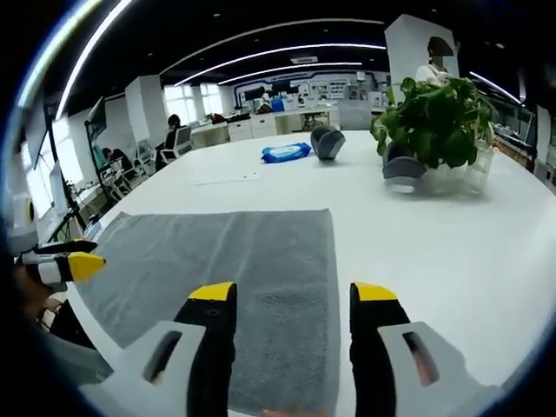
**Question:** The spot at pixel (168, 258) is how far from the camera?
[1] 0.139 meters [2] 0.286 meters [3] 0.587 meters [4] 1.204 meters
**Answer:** 2

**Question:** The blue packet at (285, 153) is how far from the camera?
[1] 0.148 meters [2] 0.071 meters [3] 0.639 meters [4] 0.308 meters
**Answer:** 3

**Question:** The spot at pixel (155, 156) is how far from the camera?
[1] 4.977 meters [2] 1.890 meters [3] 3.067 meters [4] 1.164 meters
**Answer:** 3

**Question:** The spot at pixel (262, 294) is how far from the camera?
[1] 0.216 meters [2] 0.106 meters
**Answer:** 1

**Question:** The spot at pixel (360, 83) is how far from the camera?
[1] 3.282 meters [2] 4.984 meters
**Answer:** 2

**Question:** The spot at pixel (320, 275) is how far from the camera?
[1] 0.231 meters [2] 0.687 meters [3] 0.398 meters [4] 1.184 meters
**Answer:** 1

